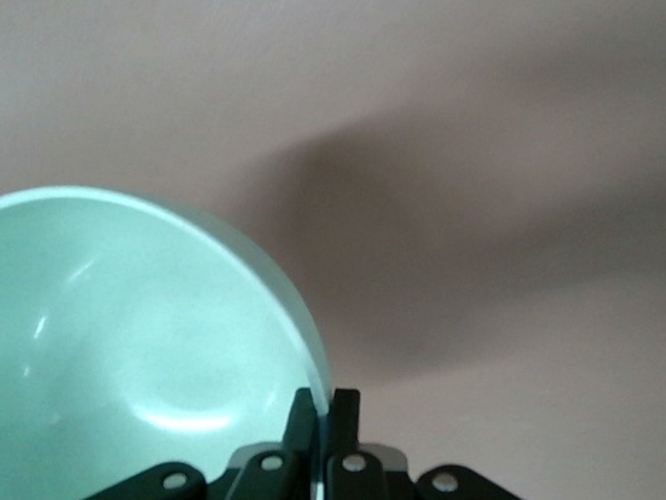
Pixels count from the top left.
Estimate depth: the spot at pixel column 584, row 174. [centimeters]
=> 23.7 cm
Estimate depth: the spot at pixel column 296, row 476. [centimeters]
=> 11.8 cm
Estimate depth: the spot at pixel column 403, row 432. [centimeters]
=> 32.2 cm
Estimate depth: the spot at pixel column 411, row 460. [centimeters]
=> 32.9 cm
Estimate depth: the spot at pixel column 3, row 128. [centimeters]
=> 29.9 cm
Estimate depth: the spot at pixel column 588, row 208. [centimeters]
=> 24.3 cm
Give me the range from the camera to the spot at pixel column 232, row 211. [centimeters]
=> 28.6 cm
